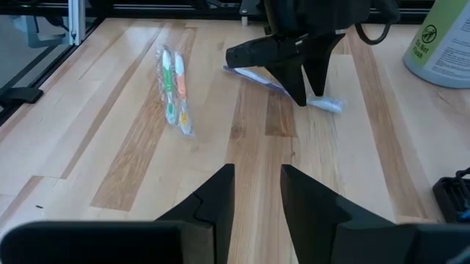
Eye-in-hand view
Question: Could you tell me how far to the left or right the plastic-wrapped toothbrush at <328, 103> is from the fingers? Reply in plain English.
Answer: The lateral offset of the plastic-wrapped toothbrush at <328, 103> from the gripper fingertips is 112 mm to the right.

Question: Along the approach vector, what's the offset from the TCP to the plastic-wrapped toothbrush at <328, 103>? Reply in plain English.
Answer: In the gripper's forward direction, the gap from the tips to the plastic-wrapped toothbrush at <328, 103> measures 210 mm.

